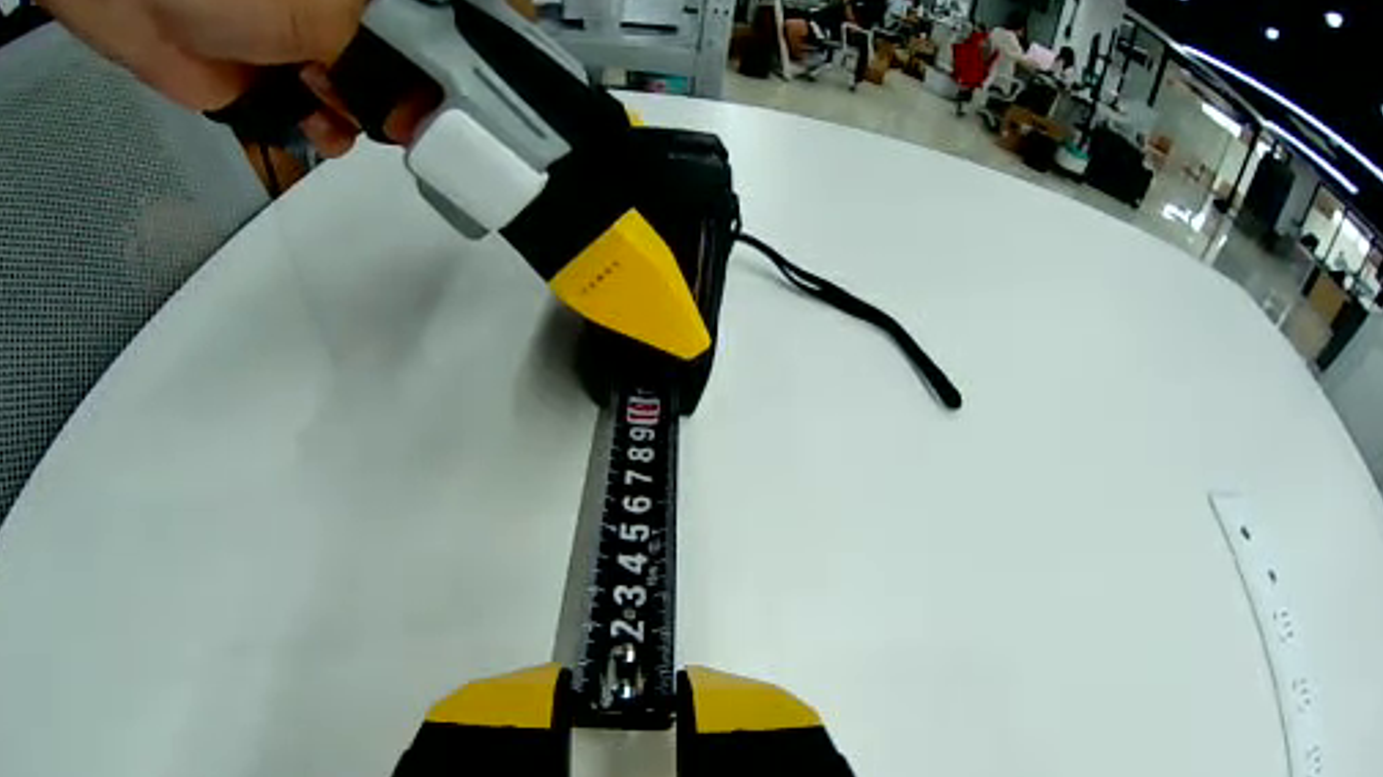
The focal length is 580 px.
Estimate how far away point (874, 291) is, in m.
0.290
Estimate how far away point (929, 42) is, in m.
4.152
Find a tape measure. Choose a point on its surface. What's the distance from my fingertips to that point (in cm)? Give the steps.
Where the fingertips would meet: pixel (651, 662), depth ≈ 12.5 cm
Tape measure: pixel (625, 671), depth ≈ 11.9 cm
Forward = object depth - fingertip depth = 11.9 - 12.5 = -0.6 cm
Right of the fingertips ≈ -0.6 cm
Down from the fingertips ≈ -0.1 cm
Distance = √(forward² + right² + down²) = √((-0.6)² + (-0.6)² + (-0.1)²) = 0.9 cm
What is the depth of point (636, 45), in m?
0.935
